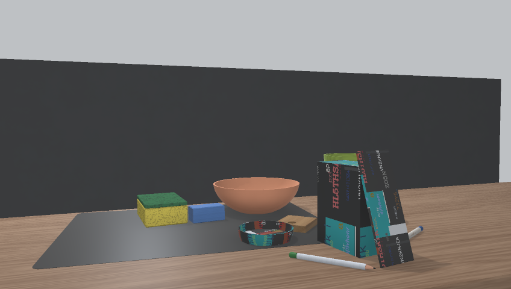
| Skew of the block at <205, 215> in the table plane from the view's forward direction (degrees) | 64° |
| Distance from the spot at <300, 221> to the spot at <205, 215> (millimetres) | 167 mm |
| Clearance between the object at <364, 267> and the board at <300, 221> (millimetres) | 113 mm |
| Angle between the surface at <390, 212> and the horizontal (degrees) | 72° |
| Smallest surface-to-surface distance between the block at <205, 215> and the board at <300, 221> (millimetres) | 106 mm |
